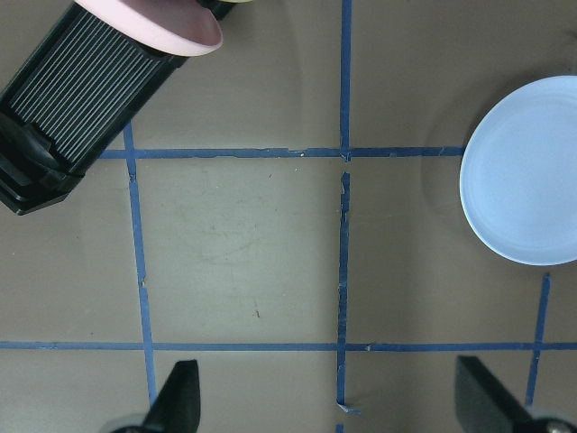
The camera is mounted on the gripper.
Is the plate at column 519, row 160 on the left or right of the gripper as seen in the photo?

right

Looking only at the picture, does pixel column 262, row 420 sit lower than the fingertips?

yes

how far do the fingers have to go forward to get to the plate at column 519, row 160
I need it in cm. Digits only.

31.1

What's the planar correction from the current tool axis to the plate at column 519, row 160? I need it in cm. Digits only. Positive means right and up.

[23.6, 8.7]

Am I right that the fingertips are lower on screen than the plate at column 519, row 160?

yes

